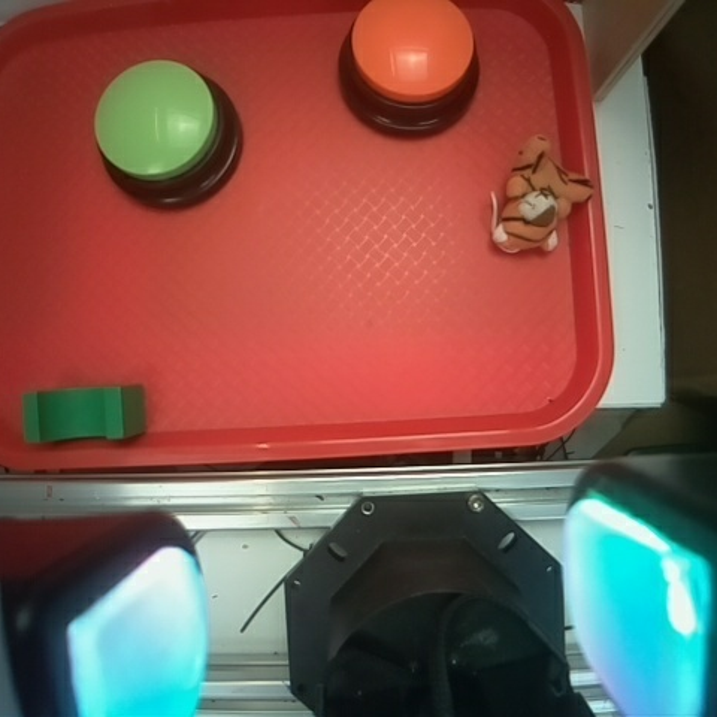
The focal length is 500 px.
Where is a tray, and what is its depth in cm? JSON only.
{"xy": [329, 309], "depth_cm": 30.6}
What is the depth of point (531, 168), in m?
0.28
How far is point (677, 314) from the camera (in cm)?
32.6
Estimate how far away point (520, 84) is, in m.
0.32
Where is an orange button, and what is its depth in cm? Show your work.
Position in the image: (413, 45)
Edge pixels: (353, 51), (472, 51)
Size in the image = 472 - 353 = 119 px
Actual size: about 6.9 cm
Distance from the camera = focal length * actual size / size in the image = 500 * 6.9 / 119 = 29.0 cm
